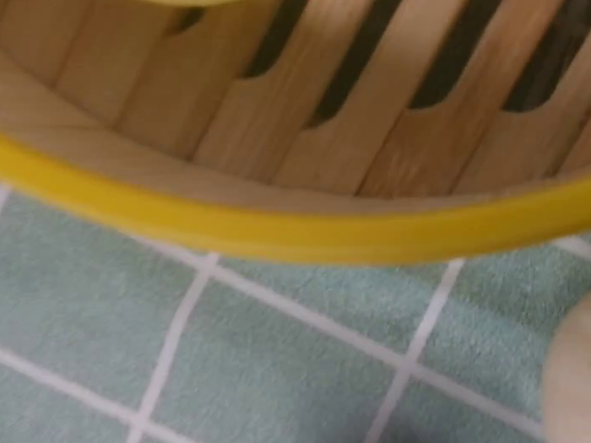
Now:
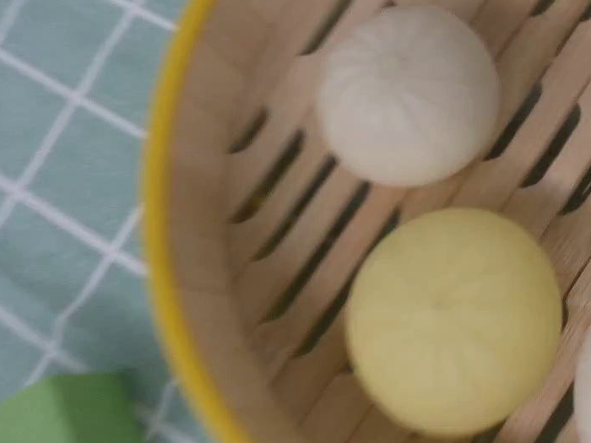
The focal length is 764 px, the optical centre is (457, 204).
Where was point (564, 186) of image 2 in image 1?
out of view
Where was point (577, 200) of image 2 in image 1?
out of view
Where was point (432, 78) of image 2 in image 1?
out of view
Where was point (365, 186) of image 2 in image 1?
out of view
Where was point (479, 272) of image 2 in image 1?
out of view
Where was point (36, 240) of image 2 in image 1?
out of view
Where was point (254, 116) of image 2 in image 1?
out of view
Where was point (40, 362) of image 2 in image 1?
out of view
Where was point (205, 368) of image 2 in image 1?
out of view
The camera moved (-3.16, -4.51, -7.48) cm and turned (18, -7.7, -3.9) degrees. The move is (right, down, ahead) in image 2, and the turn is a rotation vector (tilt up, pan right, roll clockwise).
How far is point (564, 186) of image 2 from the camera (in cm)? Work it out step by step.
In image 1: out of view, so can't triangulate
Depth by eye ≈ 24.2 cm
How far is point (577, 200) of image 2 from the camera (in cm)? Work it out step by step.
In image 1: out of view, so can't triangulate
Depth by eye ≈ 24.1 cm
